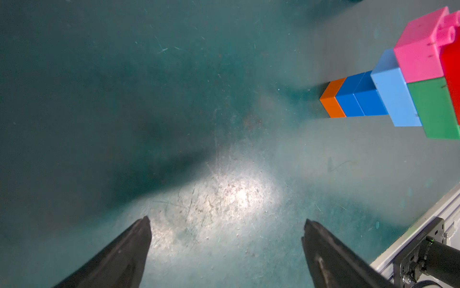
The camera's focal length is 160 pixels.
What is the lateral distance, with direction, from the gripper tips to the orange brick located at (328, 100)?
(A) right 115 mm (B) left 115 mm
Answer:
A
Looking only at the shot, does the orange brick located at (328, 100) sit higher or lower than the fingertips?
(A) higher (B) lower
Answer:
A
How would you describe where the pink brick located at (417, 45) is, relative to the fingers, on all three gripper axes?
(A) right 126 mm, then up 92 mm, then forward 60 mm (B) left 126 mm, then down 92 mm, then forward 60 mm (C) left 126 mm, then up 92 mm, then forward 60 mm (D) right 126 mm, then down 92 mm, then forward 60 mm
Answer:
A
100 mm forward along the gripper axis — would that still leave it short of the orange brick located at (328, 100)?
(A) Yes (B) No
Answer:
A
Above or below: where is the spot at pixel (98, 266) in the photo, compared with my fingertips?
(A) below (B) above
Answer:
A
